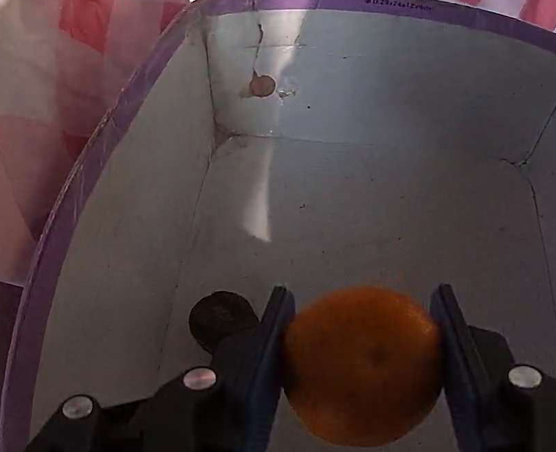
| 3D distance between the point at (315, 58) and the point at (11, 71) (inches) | 7 |
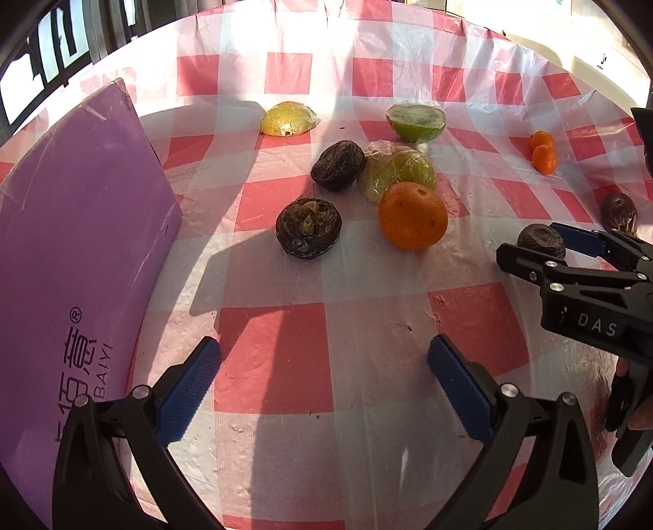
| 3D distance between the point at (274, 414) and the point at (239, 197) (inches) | 6 |
